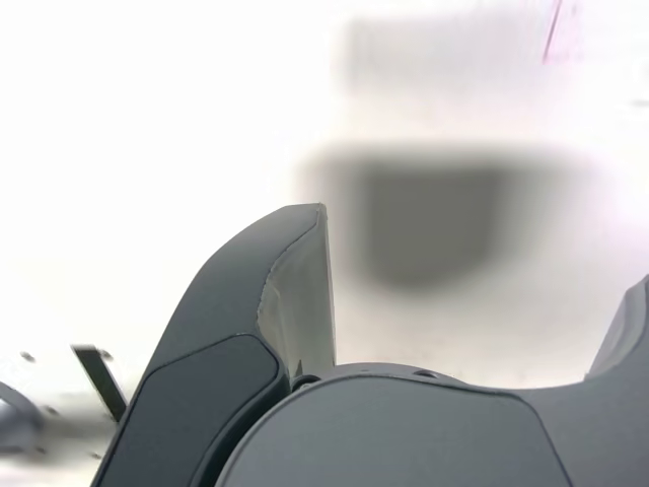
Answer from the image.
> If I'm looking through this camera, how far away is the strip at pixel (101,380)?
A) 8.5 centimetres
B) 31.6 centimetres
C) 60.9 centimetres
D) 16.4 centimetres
B
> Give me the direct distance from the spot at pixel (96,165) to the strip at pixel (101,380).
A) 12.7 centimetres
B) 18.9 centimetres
B
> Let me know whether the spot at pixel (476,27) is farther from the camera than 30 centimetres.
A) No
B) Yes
A
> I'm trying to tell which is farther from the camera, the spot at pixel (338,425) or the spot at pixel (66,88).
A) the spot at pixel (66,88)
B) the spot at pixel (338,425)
A
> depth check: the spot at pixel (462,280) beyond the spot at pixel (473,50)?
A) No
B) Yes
B
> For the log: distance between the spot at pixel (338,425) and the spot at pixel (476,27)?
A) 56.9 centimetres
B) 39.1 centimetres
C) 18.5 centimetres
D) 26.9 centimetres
C
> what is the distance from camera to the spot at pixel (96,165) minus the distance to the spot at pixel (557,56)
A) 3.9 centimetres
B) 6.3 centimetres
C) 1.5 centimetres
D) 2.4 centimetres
A
